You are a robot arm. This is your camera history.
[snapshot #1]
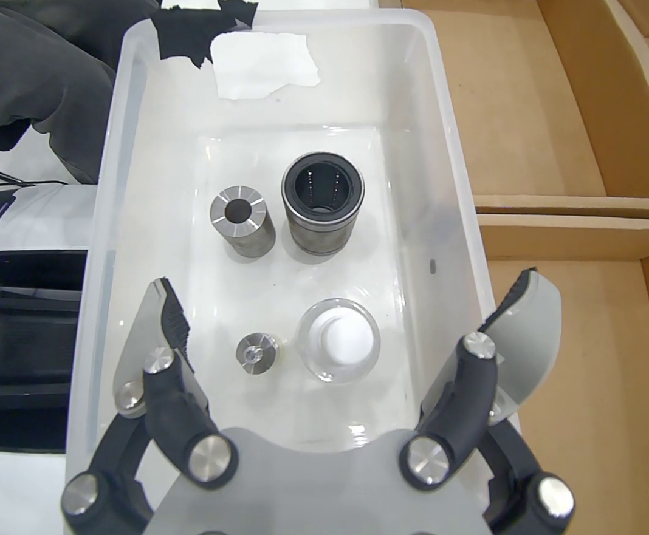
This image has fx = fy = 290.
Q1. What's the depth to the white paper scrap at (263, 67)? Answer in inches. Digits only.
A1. 8.2

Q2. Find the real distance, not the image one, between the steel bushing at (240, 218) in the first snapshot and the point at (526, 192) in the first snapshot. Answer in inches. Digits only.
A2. 9.9

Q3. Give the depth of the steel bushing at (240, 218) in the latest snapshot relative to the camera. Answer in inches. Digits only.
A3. 8.0

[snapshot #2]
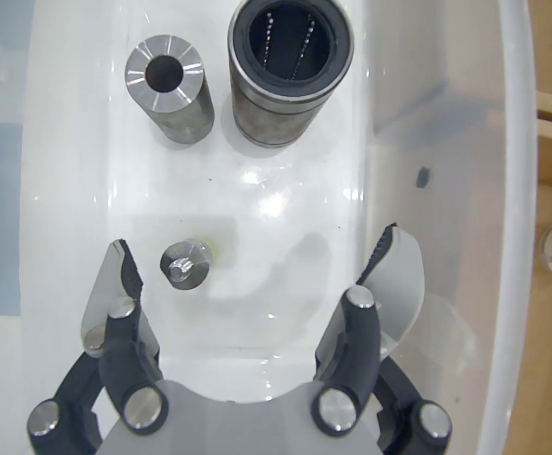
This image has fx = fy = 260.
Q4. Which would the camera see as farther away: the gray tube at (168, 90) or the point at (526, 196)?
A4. gray tube at (168, 90)

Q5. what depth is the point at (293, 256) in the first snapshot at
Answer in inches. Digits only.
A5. 9.5

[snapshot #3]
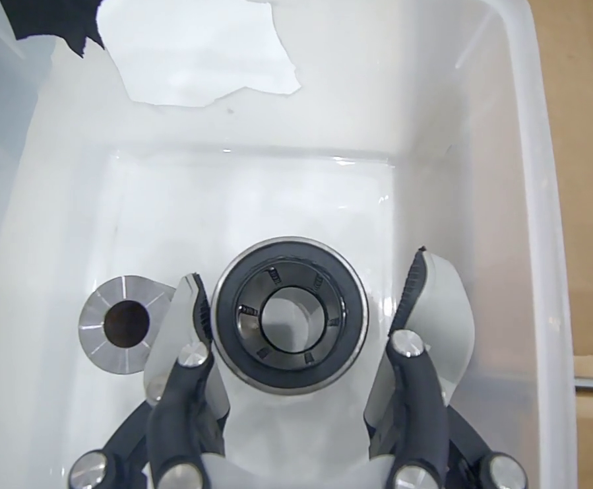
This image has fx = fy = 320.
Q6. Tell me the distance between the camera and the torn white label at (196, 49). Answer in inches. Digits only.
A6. 5.1

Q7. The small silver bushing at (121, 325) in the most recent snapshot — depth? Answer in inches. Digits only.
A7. 4.9

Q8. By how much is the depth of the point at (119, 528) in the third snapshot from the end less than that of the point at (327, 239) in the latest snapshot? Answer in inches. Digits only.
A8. 4.7

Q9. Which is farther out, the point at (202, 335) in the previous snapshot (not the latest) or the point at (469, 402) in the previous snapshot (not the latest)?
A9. point at (202, 335) in the previous snapshot (not the latest)

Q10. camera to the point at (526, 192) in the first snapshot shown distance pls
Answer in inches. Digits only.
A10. 10.0

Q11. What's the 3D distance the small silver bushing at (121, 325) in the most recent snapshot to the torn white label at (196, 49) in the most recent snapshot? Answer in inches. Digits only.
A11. 4.5

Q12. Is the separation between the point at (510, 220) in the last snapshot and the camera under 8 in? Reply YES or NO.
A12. YES

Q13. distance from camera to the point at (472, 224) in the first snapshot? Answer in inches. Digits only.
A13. 5.7

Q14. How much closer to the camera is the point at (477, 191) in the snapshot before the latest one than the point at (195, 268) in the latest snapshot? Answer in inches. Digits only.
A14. 3.1

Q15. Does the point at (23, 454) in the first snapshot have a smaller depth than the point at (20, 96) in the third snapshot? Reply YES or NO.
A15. NO

